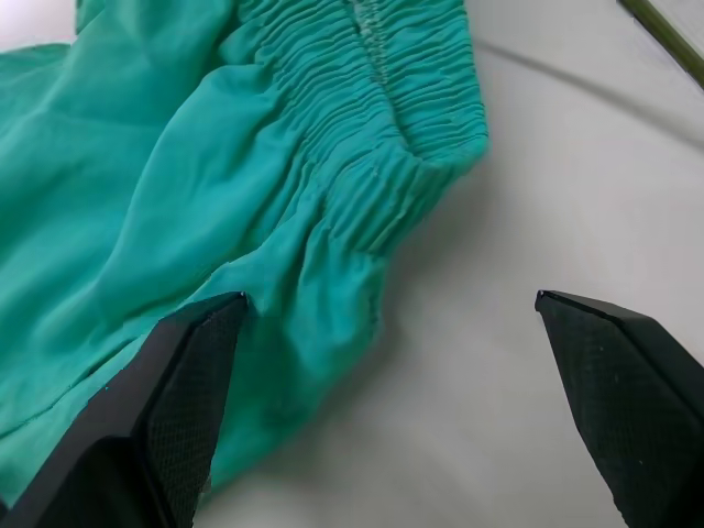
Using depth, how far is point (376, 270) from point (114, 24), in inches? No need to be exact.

Around 5 inches, point to point.

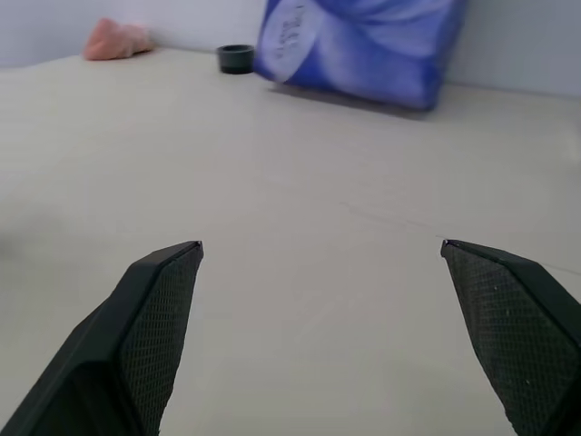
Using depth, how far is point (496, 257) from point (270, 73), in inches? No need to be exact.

Around 17 inches, point to point.

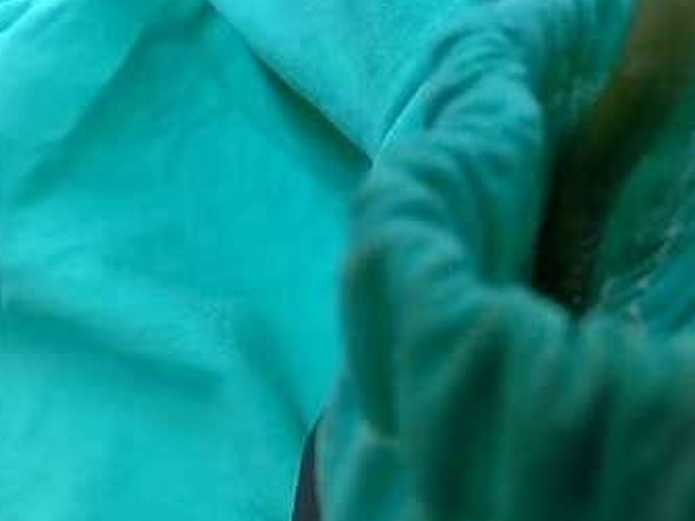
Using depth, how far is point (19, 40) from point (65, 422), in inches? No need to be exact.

Around 2 inches, point to point.

